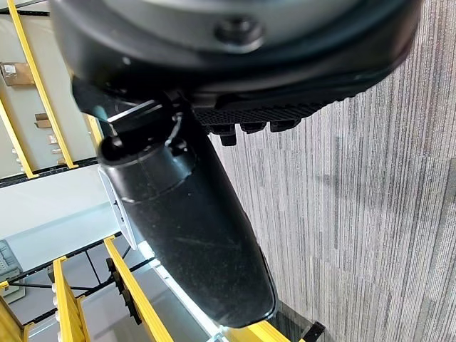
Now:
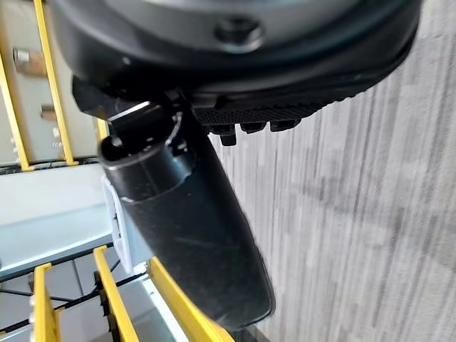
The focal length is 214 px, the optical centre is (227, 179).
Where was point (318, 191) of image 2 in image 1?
[277, 140]
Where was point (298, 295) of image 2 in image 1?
[278, 238]
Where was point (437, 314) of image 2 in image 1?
[379, 221]
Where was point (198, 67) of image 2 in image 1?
on the gripper
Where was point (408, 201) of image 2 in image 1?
[341, 129]
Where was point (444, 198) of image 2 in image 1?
[365, 118]
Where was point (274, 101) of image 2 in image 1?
on the gripper
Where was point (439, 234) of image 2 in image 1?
[367, 150]
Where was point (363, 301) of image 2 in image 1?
[325, 227]
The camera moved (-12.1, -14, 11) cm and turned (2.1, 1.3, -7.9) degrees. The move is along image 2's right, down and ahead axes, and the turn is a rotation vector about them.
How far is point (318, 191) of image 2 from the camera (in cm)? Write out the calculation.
Same point in image 1: (277, 140)
Lens distortion: small
With the camera's turn undone = (277, 140) rotated by (-2.1, -1.3, 7.9) degrees = (276, 155)
Shift in x = 276 − 318 = -42 px
Pixels from centre = 276 − 227 = 49 px
Depth = (focal length × move right − pixels from centre × move ahead) ÷ shift = (214 × (-12.1) − 49 × 11) ÷ (-42) = (-2589.4 − 539) ÷ (-42) = -3128.4 ÷ (-42) = 74.5 cm
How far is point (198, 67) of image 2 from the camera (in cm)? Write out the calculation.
Same point in image 1: it moves with the camera, so can't triangulate
Depth by eye ≈ 5.8 cm
